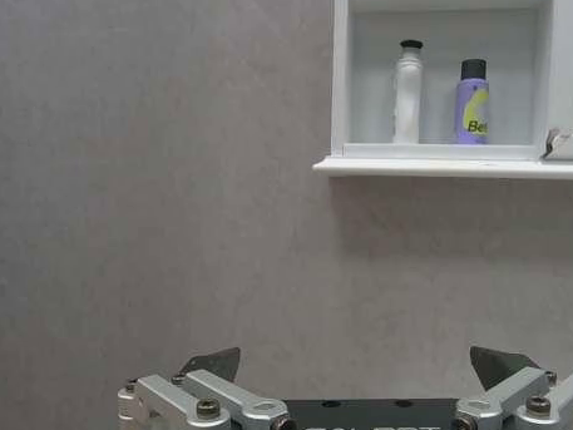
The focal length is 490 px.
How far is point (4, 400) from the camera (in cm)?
88.5
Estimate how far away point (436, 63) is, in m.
0.727
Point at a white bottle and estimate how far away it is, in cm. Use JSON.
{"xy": [410, 67], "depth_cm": 67.4}
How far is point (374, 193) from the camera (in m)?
0.757
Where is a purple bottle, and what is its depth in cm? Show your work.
Pixel: (472, 118)
Endpoints: (457, 101), (488, 101)
Size in pixels = 488 − 457 = 31 px
Physical size ≈ 4.2 cm
Distance = focal length × physical size ÷ size in pixels = 490 × 4.2 ÷ 31 = 66.4 cm
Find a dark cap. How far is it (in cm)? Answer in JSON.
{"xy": [474, 68], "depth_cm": 67.0}
